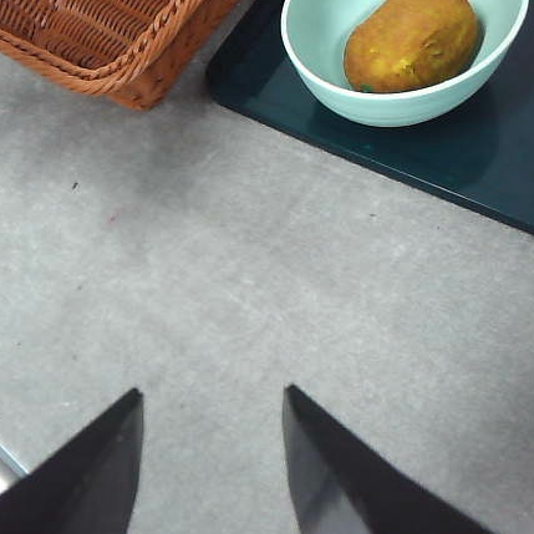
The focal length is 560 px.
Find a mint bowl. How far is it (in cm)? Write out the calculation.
Location: (398, 102)
Edges: (285, 50), (508, 50)
Apparent size = 508 - 285 = 223 px
True size ~ 10.4 cm
Distance from the camera = focal length * true size / apparent size = 560 * 10.4 / 223 = 26.1 cm
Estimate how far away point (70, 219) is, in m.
0.37
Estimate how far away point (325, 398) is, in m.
0.28
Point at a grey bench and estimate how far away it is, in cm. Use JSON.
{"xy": [177, 298], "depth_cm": 32.6}
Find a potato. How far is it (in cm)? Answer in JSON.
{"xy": [412, 39], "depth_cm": 28.8}
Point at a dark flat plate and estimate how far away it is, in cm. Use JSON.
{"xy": [499, 161], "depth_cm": 29.8}
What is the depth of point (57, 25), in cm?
43.8
